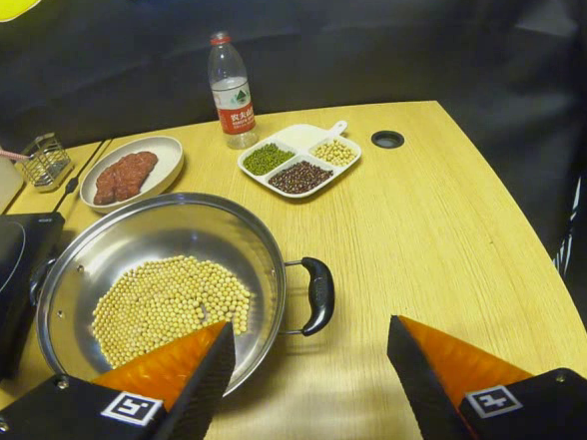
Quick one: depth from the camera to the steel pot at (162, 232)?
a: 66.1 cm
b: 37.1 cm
b
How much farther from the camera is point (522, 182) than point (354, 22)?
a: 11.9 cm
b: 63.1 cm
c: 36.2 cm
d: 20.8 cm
a
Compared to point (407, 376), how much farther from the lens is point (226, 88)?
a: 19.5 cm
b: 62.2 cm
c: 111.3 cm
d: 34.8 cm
d
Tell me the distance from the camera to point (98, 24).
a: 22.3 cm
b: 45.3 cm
b
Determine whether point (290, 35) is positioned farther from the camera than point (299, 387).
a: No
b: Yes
b
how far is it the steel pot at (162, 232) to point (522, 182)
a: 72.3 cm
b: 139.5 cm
a
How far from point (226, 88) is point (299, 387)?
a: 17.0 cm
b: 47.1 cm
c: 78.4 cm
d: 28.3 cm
b
